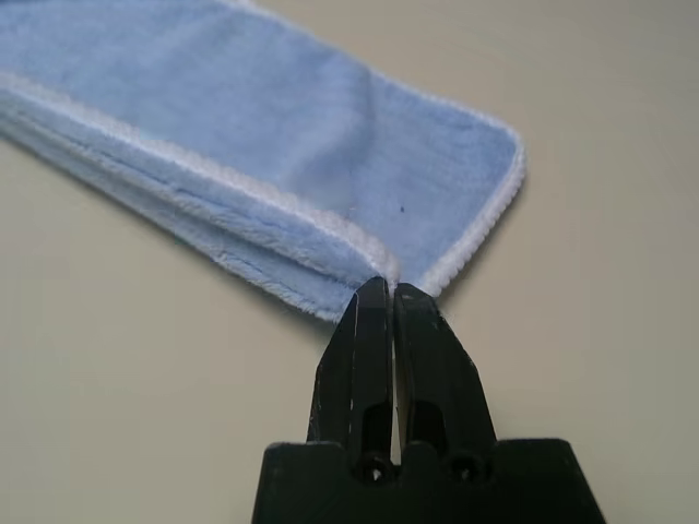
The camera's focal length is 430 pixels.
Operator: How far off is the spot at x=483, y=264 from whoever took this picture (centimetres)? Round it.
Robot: 21 cm.
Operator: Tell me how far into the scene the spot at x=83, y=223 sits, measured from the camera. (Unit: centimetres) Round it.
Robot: 19 cm.
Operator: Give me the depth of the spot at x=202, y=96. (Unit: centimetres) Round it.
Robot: 21 cm.
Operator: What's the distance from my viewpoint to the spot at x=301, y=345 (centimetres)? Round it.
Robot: 17 cm.
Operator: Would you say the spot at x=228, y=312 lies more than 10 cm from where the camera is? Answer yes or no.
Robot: Yes.
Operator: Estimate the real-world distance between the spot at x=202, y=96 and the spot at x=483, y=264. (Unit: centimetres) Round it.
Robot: 16 cm.
